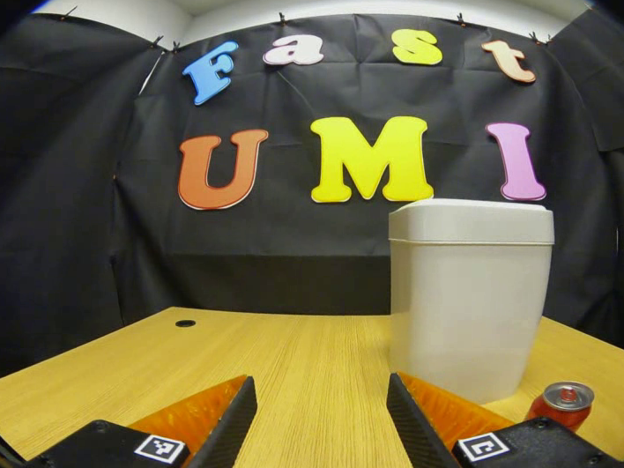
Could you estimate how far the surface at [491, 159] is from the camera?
70.5 centimeters
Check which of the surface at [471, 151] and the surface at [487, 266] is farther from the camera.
the surface at [471, 151]
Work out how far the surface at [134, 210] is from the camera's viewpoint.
78.4 centimeters
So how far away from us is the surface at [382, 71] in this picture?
79.6 centimeters
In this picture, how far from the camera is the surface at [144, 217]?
77.5 centimeters
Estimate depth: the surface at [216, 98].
84.3 centimeters
